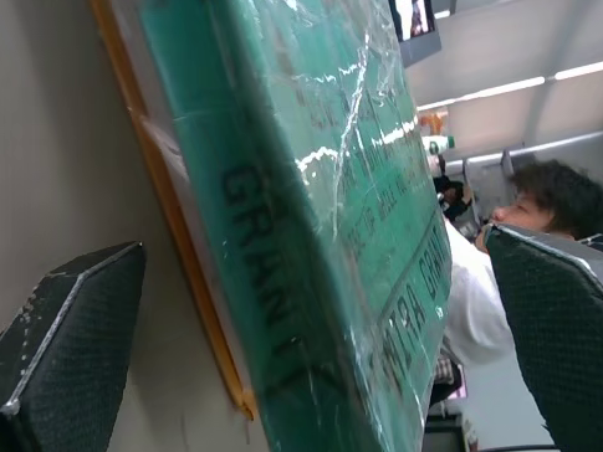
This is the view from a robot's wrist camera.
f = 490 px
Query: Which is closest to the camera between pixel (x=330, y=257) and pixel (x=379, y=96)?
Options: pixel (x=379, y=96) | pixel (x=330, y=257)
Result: pixel (x=330, y=257)
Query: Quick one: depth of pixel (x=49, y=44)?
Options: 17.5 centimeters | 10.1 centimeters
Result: 10.1 centimeters
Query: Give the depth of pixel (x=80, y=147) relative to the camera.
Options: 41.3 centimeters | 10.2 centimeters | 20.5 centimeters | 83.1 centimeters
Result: 10.2 centimeters
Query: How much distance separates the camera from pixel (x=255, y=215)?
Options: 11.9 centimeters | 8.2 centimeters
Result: 8.2 centimeters
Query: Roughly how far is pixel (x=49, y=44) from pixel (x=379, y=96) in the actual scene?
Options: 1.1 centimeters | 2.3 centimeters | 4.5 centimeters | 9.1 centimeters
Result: 9.1 centimeters
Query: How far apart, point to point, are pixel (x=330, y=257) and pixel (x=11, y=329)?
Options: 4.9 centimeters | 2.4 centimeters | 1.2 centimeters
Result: 4.9 centimeters
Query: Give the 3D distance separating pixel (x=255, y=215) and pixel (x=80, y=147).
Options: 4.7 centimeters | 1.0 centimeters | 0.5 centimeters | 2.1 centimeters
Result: 4.7 centimeters
